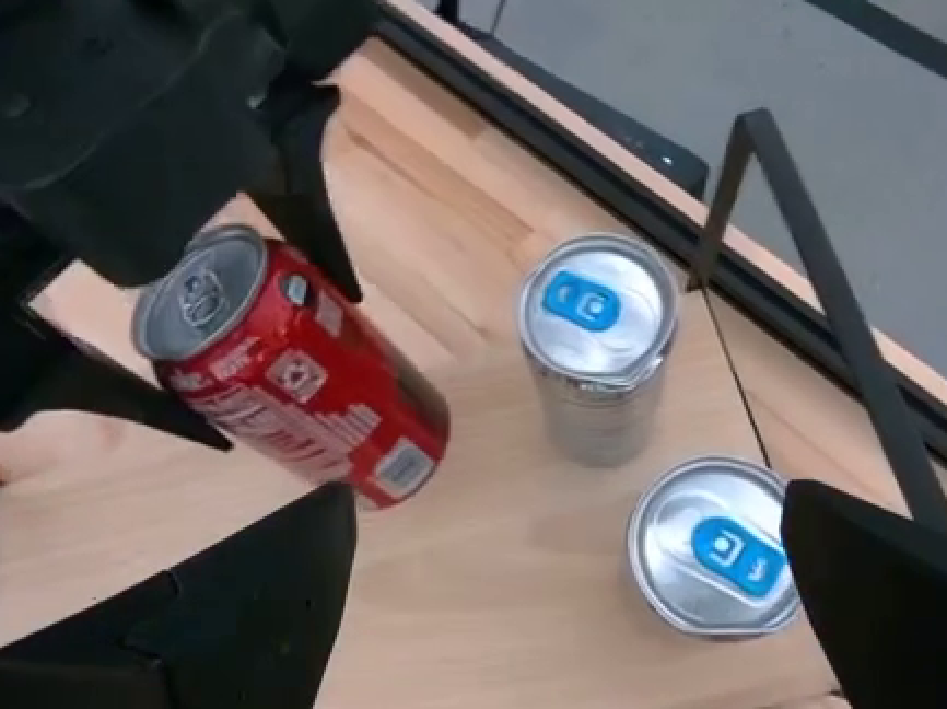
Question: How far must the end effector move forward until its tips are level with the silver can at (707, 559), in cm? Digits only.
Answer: 7.5

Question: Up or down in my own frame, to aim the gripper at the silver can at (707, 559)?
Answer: down

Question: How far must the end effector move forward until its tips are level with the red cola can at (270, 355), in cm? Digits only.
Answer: 12.1

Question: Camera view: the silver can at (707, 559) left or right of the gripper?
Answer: right

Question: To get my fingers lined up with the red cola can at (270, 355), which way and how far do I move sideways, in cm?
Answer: left by 8.8

